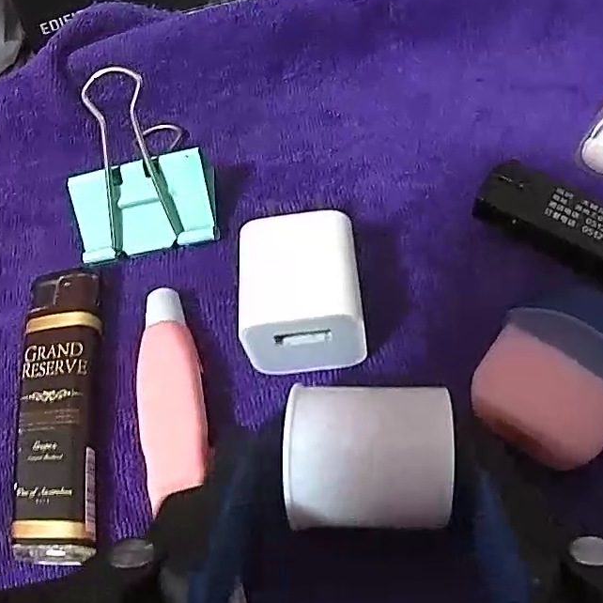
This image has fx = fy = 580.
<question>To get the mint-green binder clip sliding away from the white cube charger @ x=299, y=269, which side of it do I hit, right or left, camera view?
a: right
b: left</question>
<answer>a</answer>
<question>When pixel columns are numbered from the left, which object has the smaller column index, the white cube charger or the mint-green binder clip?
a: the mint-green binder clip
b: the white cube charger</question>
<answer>a</answer>
